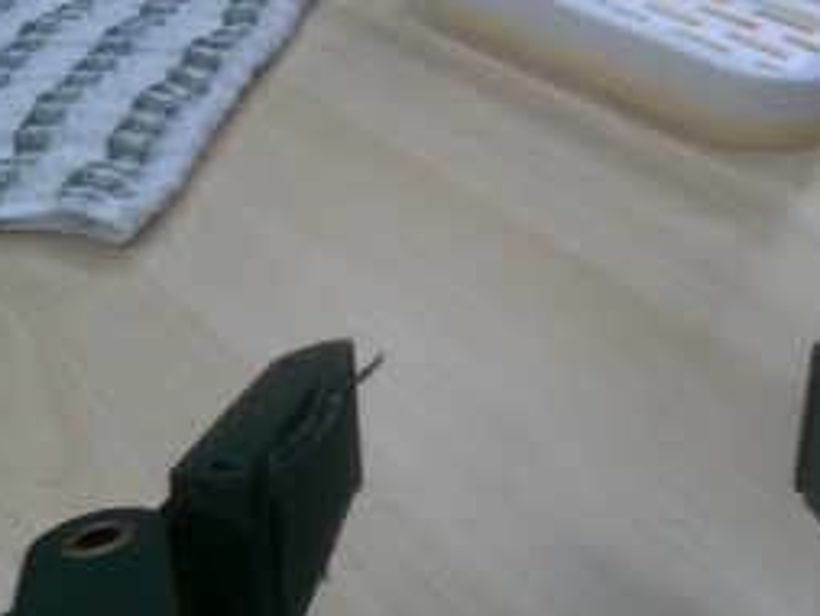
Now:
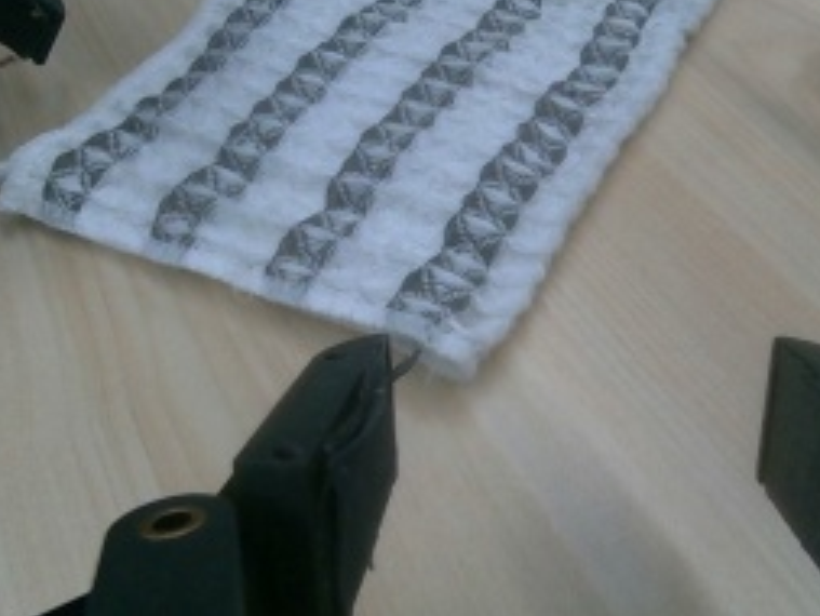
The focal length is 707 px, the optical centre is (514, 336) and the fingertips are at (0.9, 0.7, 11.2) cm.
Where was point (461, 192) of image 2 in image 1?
[118, 120]
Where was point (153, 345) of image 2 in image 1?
out of view
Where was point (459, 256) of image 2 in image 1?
[121, 163]
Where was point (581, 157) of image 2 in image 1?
[220, 84]
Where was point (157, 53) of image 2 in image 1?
out of view
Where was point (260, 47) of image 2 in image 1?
out of view
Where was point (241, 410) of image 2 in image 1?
out of view
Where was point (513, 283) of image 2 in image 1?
[163, 172]
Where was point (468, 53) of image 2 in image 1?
[127, 31]
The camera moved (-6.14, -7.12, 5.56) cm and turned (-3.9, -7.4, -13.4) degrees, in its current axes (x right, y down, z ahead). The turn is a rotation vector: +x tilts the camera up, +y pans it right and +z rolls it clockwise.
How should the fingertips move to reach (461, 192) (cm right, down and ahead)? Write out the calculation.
In image 1: (118, 120)
Lens distortion: small
Corrected for the turn = (118, 120) rotated by (3.9, 7.4, 13.4) degrees = (284, 7)
Parallax in y = 7 − 192 = -185 px
Pixels from centre = 7 − 336 = -329 px
Depth = (focal length × move down − pixels from centre × move ahead) / parallax = (707 × (-7.12) − (-329) × 5.56) / (-185) = (-5033.84 − (-1829.24)) / (-185) = -3204.6 / (-185) = 17.3 cm
Right of the camera = (x − centre x) × depth / focal length = (461 − 514) × 17.3 / 707 = -1.3 cm
Down from the camera = (y − centre y) × depth / focal length = (192 − 336) × 17.3 / 707 = -3.5 cm
Offset = (right, down, depth) − fingertips = (-1.3, -3.5, 17.3) − (0.9, 0.7, 11.2) = (-2.2, -4.2, 6.1) cm
If I closed now, would that point be between the fingertips? no
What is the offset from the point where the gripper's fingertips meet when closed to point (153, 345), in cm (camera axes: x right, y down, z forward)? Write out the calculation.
In image 1: out of view, so can't triangulate
Depth ≈ 16.0 cm
Right of the camera = (x − centre x) × depth / focal length = (153 − 514) × 16.0 / 707 = -8.2 cm
Down from the camera = (y − centre y) × depth / focal length = (345 − 336) × 16.0 / 707 = 0.2 cm
Offset = (right, down, depth) − fingertips = (-8.2, 0.2, 16.0) − (0.9, 0.7, 11.2) = (-9.1, -0.5, 4.8) cm
If I closed now, would that point be between the fingertips? no
